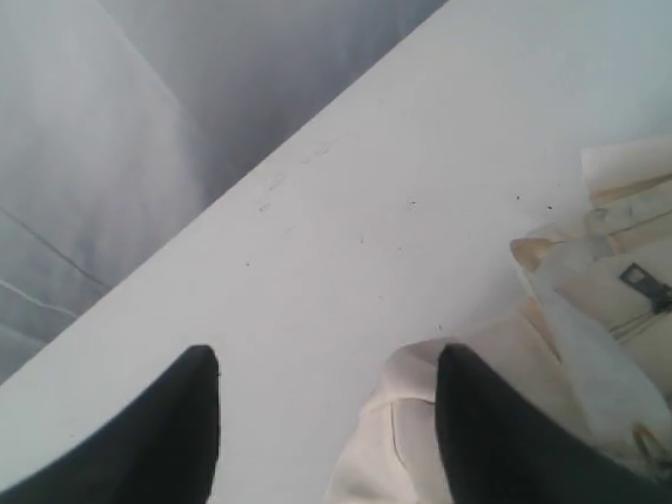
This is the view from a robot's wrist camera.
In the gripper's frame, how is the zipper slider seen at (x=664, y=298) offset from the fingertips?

Right by 16.4cm, down by 5.6cm and forward by 15.1cm.

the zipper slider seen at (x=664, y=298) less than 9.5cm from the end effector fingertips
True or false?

False.

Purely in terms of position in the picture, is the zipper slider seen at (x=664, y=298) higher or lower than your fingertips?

Higher.

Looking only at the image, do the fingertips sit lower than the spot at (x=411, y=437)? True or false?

False.

